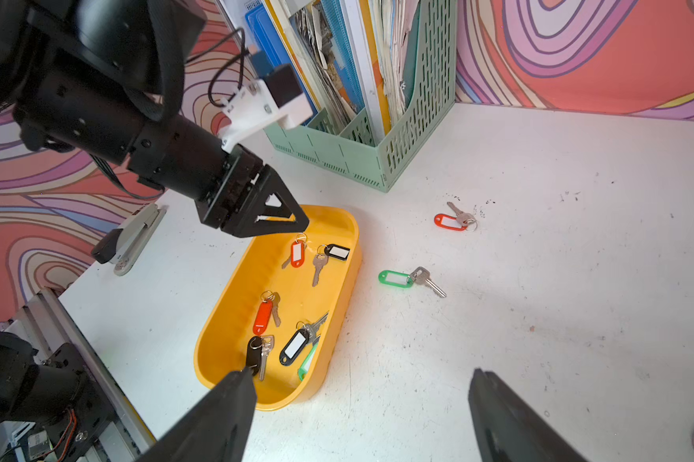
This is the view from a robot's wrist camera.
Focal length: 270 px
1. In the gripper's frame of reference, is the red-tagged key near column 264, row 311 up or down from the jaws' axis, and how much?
The gripper's vertical error to the red-tagged key near column 264, row 311, expressed in its own frame, is 18.3 cm down.
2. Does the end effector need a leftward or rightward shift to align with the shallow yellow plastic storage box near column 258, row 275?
My answer: left.
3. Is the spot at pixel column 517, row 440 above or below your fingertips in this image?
The spot at pixel column 517, row 440 appears below the fingertips in the image.
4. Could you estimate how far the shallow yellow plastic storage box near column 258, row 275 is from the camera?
Around 40.9 cm.
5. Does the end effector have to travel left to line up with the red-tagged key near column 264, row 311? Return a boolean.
true
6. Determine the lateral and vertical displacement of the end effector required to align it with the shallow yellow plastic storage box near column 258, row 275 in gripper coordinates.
Go 16.8 cm to the left and 14.5 cm down.
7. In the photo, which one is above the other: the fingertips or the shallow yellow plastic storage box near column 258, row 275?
The shallow yellow plastic storage box near column 258, row 275 appears above the fingertips in the photo.
